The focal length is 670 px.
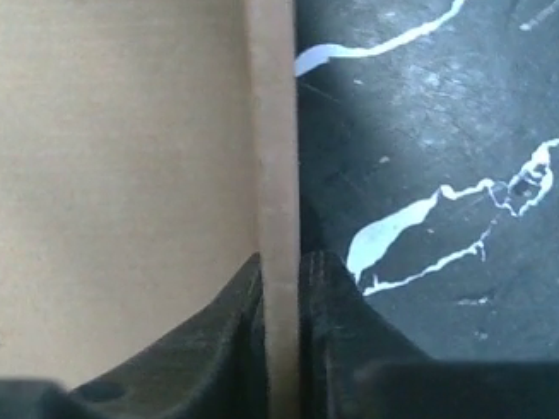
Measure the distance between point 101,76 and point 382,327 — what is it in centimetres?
8.9

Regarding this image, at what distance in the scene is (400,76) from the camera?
0.145 metres

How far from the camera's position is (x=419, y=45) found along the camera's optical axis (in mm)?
143

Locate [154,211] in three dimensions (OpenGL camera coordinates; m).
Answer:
(-0.029, 0.000, -0.160)

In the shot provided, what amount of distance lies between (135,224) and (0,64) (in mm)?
46

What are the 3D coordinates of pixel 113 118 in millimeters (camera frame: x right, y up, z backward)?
(-37, 20, -153)

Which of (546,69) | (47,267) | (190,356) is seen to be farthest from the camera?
(47,267)

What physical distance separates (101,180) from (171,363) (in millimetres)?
84

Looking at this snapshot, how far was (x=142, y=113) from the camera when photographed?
153 mm

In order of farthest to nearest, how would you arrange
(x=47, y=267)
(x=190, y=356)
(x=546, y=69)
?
(x=47, y=267), (x=546, y=69), (x=190, y=356)

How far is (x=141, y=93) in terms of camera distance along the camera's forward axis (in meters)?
0.151

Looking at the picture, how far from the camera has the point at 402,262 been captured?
0.160 m

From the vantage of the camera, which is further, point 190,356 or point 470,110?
point 470,110

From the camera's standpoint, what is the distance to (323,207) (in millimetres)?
156

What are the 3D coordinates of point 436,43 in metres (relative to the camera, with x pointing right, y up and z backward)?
(0.034, 0.036, -0.142)

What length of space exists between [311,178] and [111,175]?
4.6 centimetres

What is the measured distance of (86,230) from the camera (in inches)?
6.36

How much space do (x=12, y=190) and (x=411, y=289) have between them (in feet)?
0.316

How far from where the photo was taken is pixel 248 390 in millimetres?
89

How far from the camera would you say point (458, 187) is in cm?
15.4

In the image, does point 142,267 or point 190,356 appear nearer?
point 190,356

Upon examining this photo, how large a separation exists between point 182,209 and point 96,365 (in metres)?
0.047

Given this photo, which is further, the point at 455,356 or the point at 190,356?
the point at 455,356
